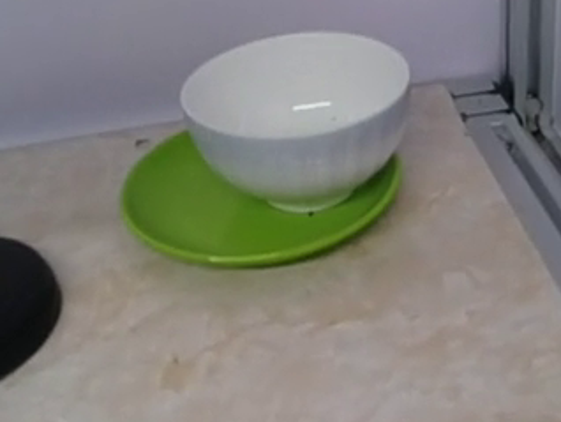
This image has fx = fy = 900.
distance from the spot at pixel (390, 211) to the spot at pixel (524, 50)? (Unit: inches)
7.6 in.
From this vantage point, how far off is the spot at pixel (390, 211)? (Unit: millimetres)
469 mm.
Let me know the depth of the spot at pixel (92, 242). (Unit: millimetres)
478 mm.
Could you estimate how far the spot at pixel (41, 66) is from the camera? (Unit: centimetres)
58.9 cm.
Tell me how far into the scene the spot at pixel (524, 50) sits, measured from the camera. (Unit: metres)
0.588 m.
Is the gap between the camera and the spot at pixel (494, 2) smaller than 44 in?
Yes.
